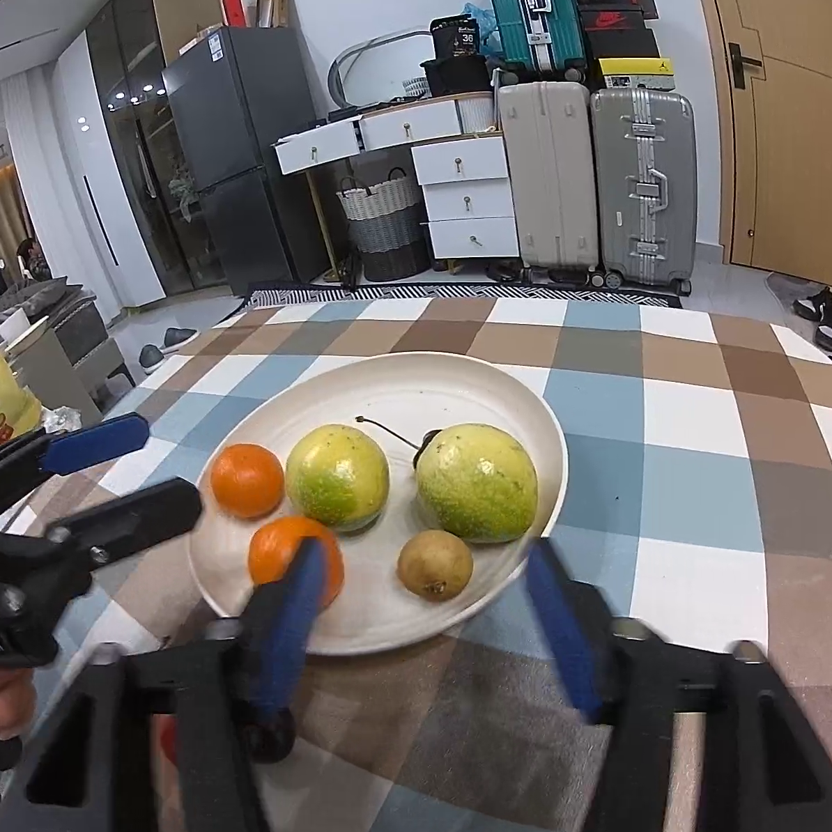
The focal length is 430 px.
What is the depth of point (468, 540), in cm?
17.5
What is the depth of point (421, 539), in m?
0.163
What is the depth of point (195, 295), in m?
2.434
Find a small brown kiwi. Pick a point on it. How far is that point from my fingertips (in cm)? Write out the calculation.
Where the fingertips would meet: pixel (429, 561), depth ~ 12.9 cm
Small brown kiwi: pixel (435, 563), depth ~ 15.6 cm
Forward = object depth - fingertip depth = 15.6 - 12.9 = 2.7 cm
Right of the fingertips ~ 0.2 cm
Down from the fingertips ~ 0.8 cm
Straight-line distance = sqrt(forward**2 + right**2 + down**2) = sqrt(2.7**2 + 0.2**2 + 0.8**2) = 2.8 cm
